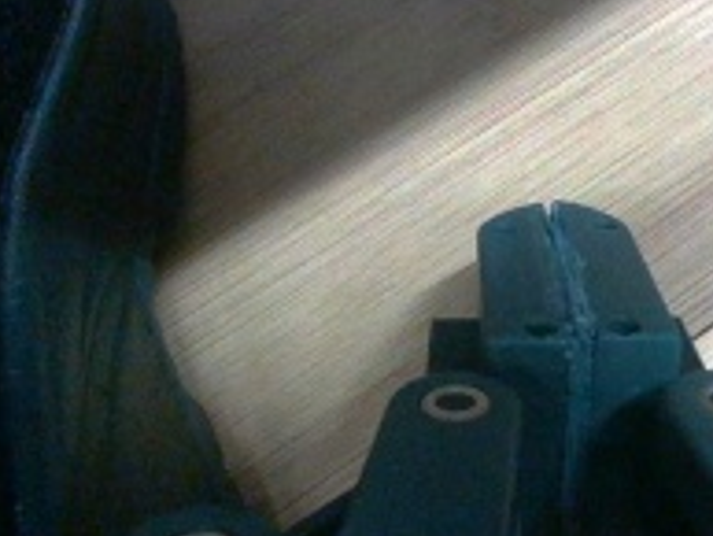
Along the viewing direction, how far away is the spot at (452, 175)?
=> 5.2 in
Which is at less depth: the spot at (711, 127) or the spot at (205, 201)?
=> The spot at (711, 127)
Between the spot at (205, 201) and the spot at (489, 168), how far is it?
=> 2.0 in
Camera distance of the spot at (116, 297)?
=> 4.5 in
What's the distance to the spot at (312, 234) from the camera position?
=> 5.3 in
